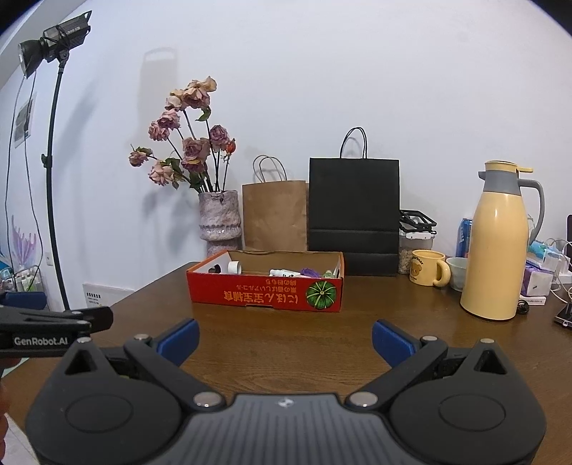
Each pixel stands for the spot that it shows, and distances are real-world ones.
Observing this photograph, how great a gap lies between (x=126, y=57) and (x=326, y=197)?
115.1 cm

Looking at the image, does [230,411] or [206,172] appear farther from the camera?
[206,172]

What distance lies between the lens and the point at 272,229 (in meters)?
0.81

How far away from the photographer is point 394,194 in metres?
0.67

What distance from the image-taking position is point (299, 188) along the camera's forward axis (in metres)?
0.78

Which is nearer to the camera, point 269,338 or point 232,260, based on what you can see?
point 269,338

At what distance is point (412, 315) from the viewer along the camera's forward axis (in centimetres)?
47.7

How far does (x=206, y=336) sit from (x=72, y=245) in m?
1.23

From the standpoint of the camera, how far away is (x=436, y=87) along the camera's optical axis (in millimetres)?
654

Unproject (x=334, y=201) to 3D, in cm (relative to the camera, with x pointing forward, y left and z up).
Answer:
(71.5, -13.1, 15.8)

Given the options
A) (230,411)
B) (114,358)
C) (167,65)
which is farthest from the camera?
(167,65)

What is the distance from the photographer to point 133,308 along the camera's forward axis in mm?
526

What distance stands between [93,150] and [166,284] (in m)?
0.85

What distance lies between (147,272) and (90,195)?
1.626ft

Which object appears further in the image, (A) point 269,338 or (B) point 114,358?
(A) point 269,338

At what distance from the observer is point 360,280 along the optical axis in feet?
2.26

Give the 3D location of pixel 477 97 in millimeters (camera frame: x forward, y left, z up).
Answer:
(625, -670, 568)

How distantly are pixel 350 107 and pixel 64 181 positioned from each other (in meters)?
1.42

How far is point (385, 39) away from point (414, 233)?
2.255 ft

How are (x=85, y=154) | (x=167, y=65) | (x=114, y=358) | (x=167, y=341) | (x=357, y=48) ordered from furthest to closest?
1. (x=85, y=154)
2. (x=167, y=65)
3. (x=357, y=48)
4. (x=167, y=341)
5. (x=114, y=358)

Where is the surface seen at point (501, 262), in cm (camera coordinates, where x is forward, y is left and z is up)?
(38.7, -40.8, -0.8)

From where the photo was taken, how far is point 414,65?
646 millimetres

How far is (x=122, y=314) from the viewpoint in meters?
0.49
